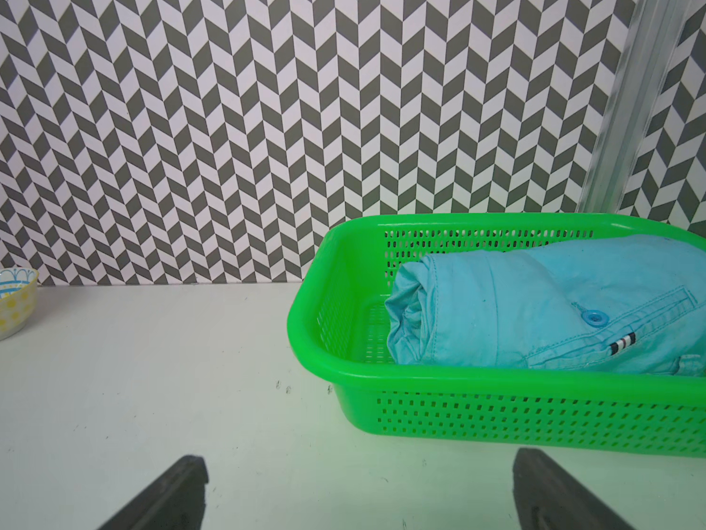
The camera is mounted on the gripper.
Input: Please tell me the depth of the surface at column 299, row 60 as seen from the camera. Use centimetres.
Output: Maybe 37.5 centimetres.
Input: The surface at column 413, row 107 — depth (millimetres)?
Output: About 399 millimetres.
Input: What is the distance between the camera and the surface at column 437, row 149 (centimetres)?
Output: 42.0 centimetres or so.
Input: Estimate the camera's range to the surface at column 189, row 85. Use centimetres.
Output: The depth is 38.1 centimetres.
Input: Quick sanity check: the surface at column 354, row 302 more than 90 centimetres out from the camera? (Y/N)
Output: N
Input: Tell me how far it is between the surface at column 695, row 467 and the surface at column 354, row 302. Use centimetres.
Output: About 29.6 centimetres.
